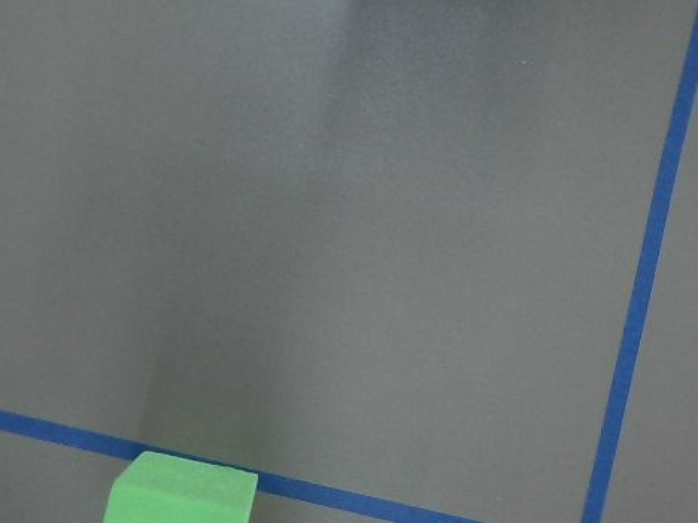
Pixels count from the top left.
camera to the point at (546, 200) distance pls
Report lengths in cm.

36.2 centimeters

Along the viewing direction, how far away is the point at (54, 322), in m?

0.352 meters

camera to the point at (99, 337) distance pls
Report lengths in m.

0.352 meters

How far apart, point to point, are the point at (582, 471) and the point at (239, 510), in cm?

17.9 centimeters

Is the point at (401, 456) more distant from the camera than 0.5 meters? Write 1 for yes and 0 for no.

0

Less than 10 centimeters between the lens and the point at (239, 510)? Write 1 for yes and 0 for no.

0

